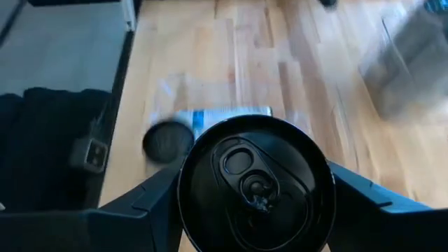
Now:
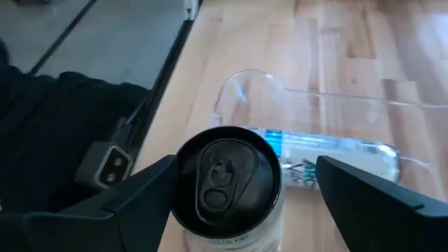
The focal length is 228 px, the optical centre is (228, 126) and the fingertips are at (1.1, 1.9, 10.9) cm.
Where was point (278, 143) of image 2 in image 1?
[201, 119]
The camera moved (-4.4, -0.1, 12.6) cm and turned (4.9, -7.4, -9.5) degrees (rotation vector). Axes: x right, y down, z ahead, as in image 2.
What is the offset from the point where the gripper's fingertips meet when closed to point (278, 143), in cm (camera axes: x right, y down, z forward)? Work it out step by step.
Same point in image 1: (201, 119)
Lens distortion: small
Without the rotation = (201, 119) rotated by (-4.9, 7.4, 9.5) degrees = (230, 137)
Parallax in x = 230 - 278 = -48 px
Pixels from centre = 230 - 228 = 2 px
Depth = (focal length × move right - pixels from centre × move ahead) / parallax = (228 × (-4.4) - 2 × 12.6) / (-48) = (-1003.2 - 25.2) / (-48) = -1028.4 / (-48) = 21.4 cm
Right of the camera = (x - centre x) × depth / focal length = (278 - 228) × 21.4 / 228 = 4.7 cm
Down from the camera = (y - centre y) × depth / focal length = (143 - 126) × 21.4 / 228 = 1.6 cm
Offset = (right, down, depth) - fingertips = (4.7, 1.6, 21.4) - (1.1, 1.9, 10.9) = (3.6, -0.3, 10.5) cm
Would the fingertips close on that exact spot? no
